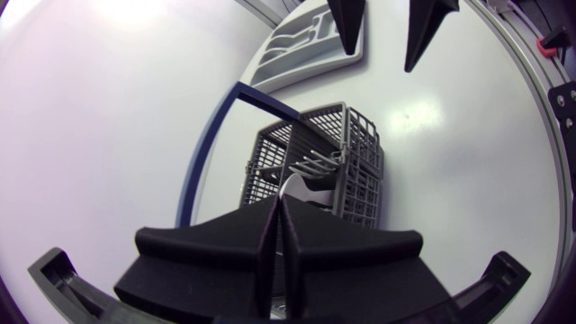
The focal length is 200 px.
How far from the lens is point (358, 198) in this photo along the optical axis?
18.0cm

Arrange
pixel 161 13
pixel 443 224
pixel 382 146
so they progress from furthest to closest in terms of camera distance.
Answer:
pixel 161 13, pixel 382 146, pixel 443 224

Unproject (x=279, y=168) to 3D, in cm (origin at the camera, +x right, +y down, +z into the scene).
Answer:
(0.0, 2.7, 25.4)

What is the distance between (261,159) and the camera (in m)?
0.29

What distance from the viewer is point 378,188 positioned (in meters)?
0.22

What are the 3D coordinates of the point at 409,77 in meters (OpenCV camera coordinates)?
(0.208, -0.111, 0.267)

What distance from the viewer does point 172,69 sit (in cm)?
70.3

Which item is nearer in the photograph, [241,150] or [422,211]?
[422,211]

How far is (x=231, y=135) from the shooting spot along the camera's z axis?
0.67 meters

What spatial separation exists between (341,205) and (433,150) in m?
0.16

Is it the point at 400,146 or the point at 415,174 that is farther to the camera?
the point at 400,146

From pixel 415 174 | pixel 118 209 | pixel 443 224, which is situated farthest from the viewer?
pixel 118 209

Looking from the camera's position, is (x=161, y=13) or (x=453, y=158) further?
(x=161, y=13)

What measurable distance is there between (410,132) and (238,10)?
1217 mm

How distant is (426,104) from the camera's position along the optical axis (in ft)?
0.76

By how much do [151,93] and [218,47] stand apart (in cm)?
42.2

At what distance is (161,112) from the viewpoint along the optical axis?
64.8 centimetres

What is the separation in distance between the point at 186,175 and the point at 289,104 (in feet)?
1.22

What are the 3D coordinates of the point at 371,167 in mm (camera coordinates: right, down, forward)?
(100, 23, 206)

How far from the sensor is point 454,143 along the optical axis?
18.4 cm

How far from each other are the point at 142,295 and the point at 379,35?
18.91 inches

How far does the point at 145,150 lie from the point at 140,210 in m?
0.20

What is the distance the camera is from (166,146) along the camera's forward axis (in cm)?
64.0
